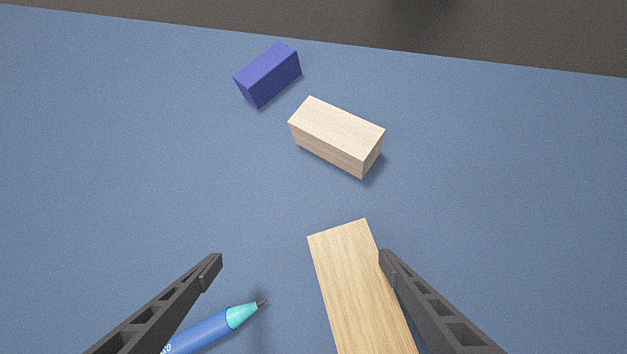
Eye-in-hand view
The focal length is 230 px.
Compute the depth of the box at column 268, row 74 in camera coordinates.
21.6cm

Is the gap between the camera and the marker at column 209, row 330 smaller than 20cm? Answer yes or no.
yes

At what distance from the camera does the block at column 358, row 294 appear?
12.9cm

